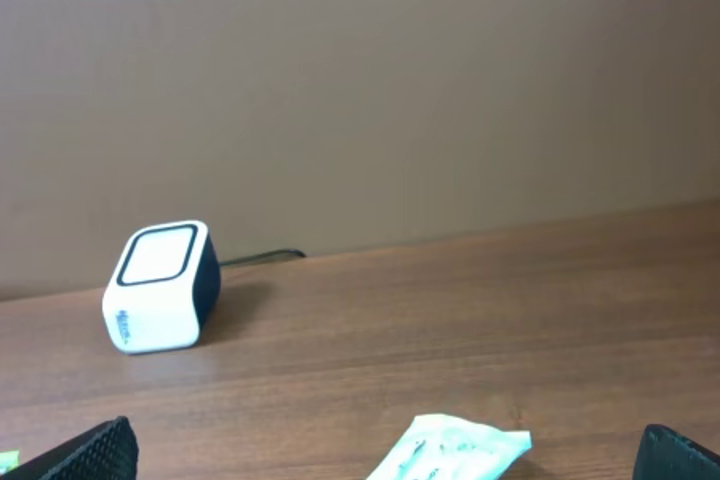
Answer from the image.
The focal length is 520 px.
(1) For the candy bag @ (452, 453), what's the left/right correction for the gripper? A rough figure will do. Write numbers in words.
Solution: right: four centimetres
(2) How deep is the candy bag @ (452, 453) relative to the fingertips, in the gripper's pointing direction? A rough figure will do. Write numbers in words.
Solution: fifteen centimetres
